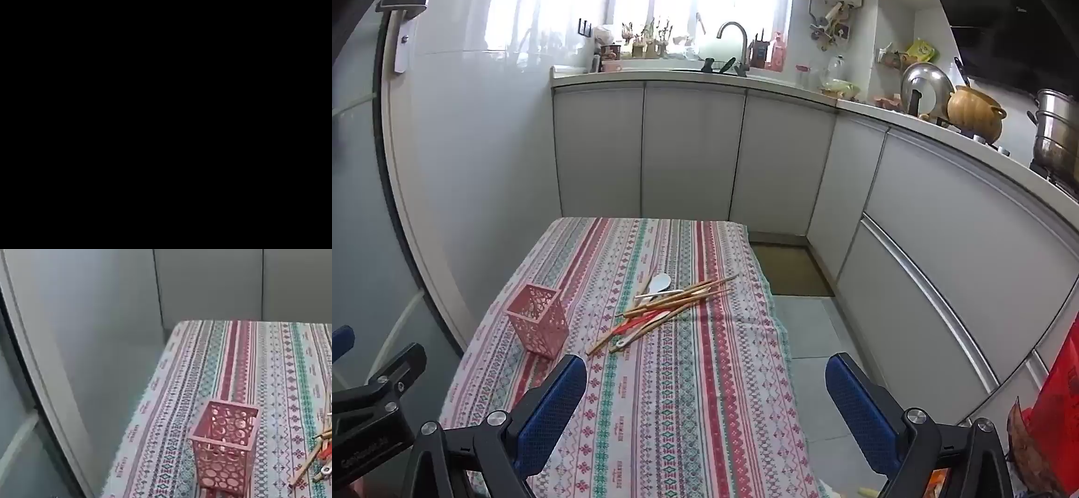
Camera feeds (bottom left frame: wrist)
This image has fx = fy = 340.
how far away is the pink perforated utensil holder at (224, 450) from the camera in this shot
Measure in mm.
396 millimeters.
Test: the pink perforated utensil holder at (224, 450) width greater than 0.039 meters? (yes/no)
Yes.
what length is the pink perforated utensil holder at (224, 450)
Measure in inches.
4.8 inches.
